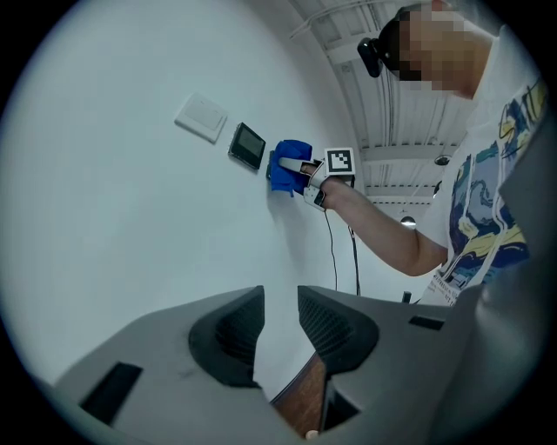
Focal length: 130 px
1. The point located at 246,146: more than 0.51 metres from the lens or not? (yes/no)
No.
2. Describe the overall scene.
A person in a white shirt with a colourful print reaches toward a pale wall, holding something blue against it. A white plate and a dark rectangular device are mounted on the wall nearby. The grey jaws of a gripper fill the bottom of the view.
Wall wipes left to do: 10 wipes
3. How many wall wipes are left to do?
10 wipes
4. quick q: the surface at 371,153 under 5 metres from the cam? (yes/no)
Yes.
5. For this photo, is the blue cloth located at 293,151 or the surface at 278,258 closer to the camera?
The blue cloth located at 293,151.
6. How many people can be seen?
There is one person in view.
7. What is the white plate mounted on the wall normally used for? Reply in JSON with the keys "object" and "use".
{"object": "white wall switch plate", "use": "turning lights on and off"}
